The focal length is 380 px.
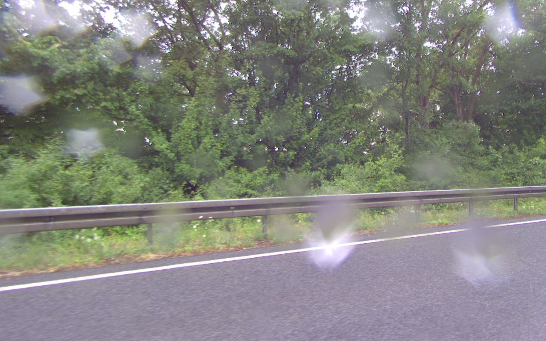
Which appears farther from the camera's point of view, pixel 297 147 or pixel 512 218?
pixel 297 147

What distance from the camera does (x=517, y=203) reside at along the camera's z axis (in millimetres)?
12017

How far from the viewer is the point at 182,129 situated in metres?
8.89

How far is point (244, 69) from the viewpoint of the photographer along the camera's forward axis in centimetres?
1081

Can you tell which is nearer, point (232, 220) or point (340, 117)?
point (232, 220)

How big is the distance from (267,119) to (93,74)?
4404 millimetres

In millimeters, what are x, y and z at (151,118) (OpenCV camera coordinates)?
(-3202, -1335, 10138)

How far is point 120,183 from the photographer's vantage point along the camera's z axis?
878 centimetres

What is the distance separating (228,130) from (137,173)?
2827 millimetres

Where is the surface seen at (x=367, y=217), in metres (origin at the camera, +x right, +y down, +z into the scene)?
(2.27, 1.08, 8.94)

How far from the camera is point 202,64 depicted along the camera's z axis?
9.86 metres

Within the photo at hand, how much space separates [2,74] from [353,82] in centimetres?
1049

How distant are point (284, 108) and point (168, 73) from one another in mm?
3514

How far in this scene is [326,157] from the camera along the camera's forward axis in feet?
37.9

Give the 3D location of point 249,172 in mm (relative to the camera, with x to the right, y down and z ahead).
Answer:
(-610, 57, 9807)

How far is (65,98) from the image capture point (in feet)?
34.1

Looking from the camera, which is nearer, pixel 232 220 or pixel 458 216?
pixel 232 220

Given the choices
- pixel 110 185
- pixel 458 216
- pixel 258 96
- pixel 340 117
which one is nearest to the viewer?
pixel 110 185

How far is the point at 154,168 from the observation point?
342 inches

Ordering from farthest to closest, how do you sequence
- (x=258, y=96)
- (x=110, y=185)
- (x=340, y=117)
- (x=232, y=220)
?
(x=340, y=117) → (x=258, y=96) → (x=232, y=220) → (x=110, y=185)

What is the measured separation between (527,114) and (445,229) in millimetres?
13801

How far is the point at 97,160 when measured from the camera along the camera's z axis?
28.9 feet

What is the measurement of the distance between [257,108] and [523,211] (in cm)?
806
